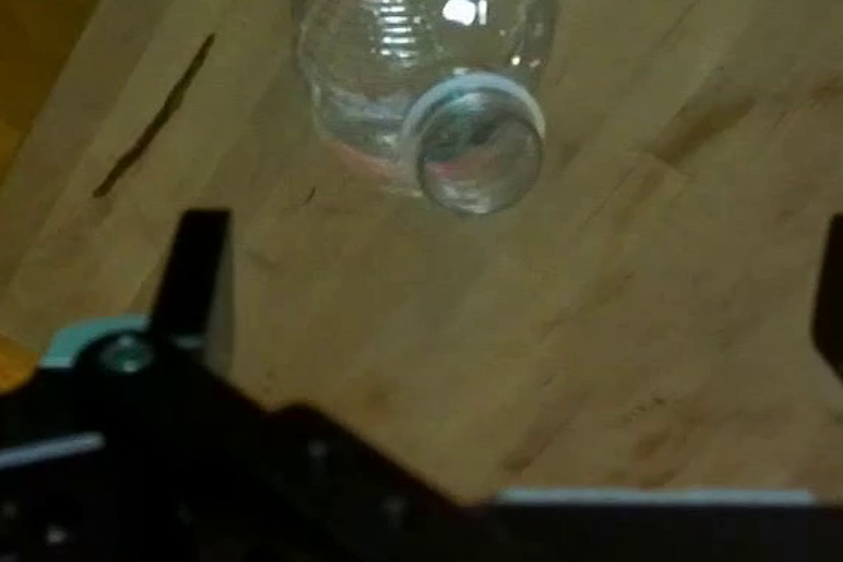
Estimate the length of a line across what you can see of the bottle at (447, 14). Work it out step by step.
Real size ~ 5.9 cm
Endpoints: (295, 4), (553, 22)
Apparent size = sqrt((553 - 295)**2 + (22 - 4)**2) = 259 px
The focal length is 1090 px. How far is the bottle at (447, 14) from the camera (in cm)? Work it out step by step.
Distance from the camera = focal length * real size / apparent size = 1090 * 5.9 / 259 = 24.8 cm
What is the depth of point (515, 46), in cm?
23.7
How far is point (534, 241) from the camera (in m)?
0.440
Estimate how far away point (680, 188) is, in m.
0.431
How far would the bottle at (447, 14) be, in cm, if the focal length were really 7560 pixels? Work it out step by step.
Distance from the camera = focal length * real size / apparent size = 7560 * 5.9 / 259 = 172.2 cm
